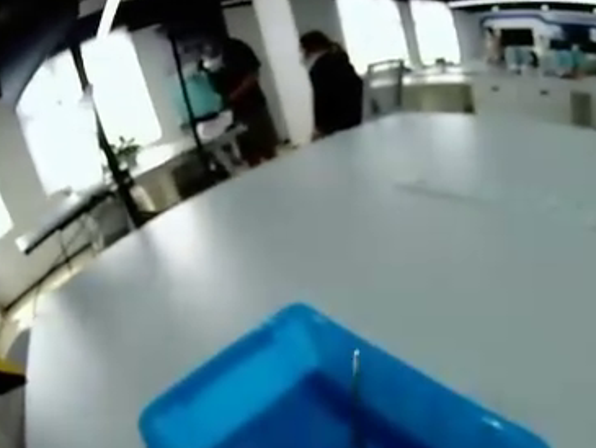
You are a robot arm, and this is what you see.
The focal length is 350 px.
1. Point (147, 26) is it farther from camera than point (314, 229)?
Yes
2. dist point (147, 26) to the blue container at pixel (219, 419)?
454.4 centimetres
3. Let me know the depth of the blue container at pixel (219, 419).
18.6 centimetres
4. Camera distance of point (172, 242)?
55.8 centimetres
